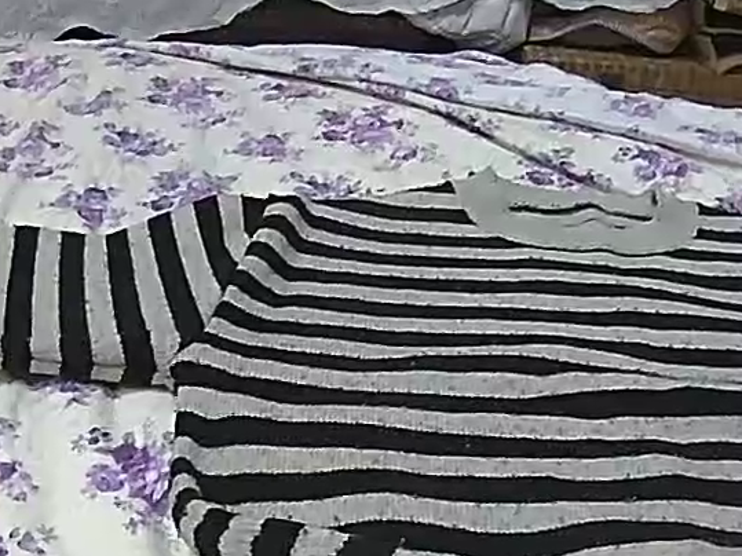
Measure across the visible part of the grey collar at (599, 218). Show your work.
Physical size ≈ 16.1 cm
Edges: (459, 203), (697, 230)
Size in pixels = √((697 − 459)² + (230 − 203)²) = 240 px
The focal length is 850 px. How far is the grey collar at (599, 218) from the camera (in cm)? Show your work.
Distance = focal length × physical size ÷ size in pixels = 850 × 16.1 ÷ 240 = 57.0 cm
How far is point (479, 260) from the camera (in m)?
0.495
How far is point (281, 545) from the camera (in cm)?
26.4
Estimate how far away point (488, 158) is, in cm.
61.9
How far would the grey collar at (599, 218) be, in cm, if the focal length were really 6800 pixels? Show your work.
Distance = focal length × physical size ÷ size in pixels = 6800 × 16.1 ÷ 240 = 456.2 cm
